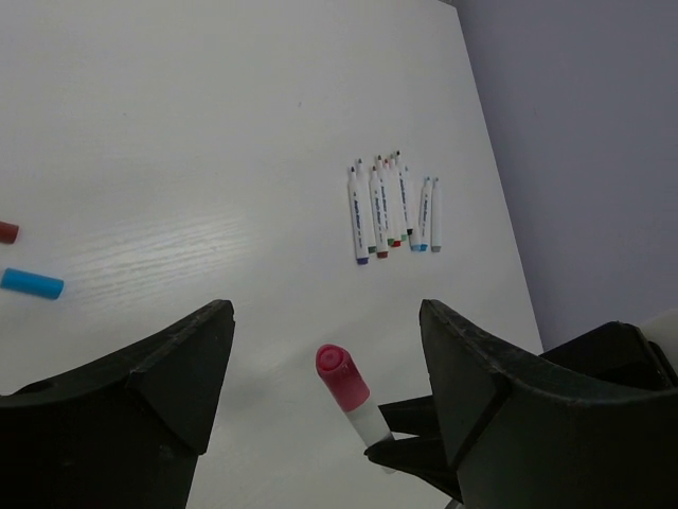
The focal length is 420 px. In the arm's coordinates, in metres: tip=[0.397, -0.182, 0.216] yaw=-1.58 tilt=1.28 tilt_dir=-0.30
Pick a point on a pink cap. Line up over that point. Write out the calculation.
Pink cap: at (335, 366)
Going straight down, the gripper lands at: (139, 340)
Gap right in the image ≈ -0.002 m
Gap up in the image ≈ -0.021 m
Image right, in the arm's axes = (cos(yaw), sin(yaw)) = (cos(-1.58), sin(-1.58)) = (-0.009, -1.000)
Image up, in the arm's axes = (-sin(yaw), cos(yaw)) = (1.000, -0.009)
Move = gap right × image right + gap up × image up = -0.002 × (-0.009, -1.000) + (-0.021) × (1.000, -0.009) = (-0.021, 0.002) m
Goal = tip + move = (0.397, -0.182) + (-0.021, 0.002) = (0.376, -0.180) m
Length of the move = √((-0.021)² + 0.002²) = 0.021 m
Lined up already (within 0.02 m)? 0.021 ≥ 0.02, so no
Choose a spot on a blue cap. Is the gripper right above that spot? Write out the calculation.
Blue cap: at (15, 280)
Going straight down, the gripper lands at: (139, 340)
Gap right in the image ≈ -0.077 m
Gap up in the image ≈ 0.030 m
Image right, in the arm's axes = (cos(yaw), sin(yaw)) = (cos(-1.58), sin(-1.58)) = (-0.009, -1.000)
Image up, in the arm's axes = (-sin(yaw), cos(yaw)) = (1.000, -0.009)
Move = gap right × image right + gap up × image up = -0.077 × (-0.009, -1.000) + 0.030 × (1.000, -0.009) = (0.031, 0.077) m
Goal = tip + move = (0.397, -0.182) + (0.031, 0.077) = (0.428, -0.105) m
Length of the move = √(0.031² + 0.077²) = 0.083 m
Lined up (within 0.02 m)? 0.083 ≥ 0.02, so no
